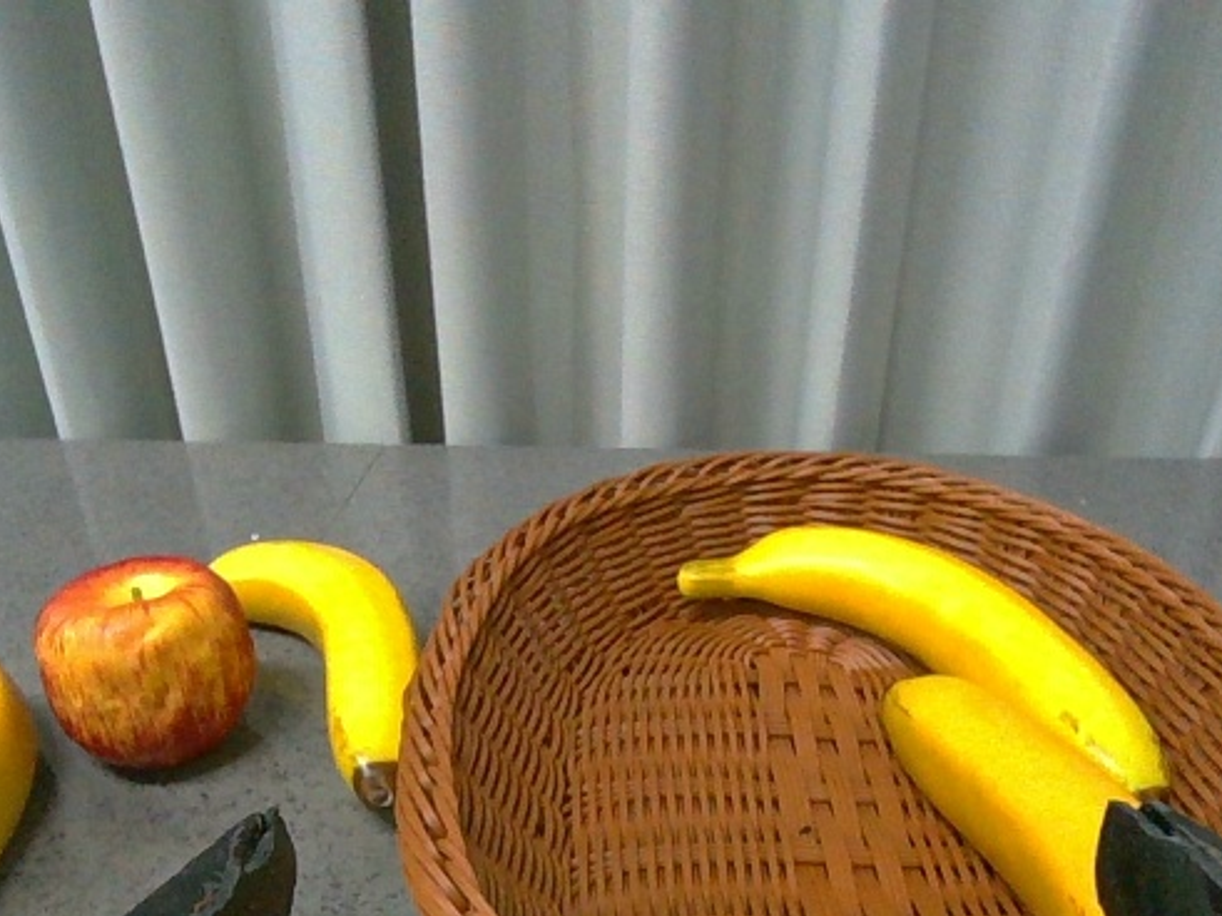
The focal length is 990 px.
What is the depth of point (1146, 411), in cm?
63.7
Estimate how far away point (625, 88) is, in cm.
54.8
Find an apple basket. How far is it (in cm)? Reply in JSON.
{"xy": [690, 889], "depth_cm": 28.8}
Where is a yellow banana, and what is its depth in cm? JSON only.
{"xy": [922, 598], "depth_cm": 37.3}
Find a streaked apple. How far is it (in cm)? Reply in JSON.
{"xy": [143, 640], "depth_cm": 32.6}
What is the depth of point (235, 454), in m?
0.63
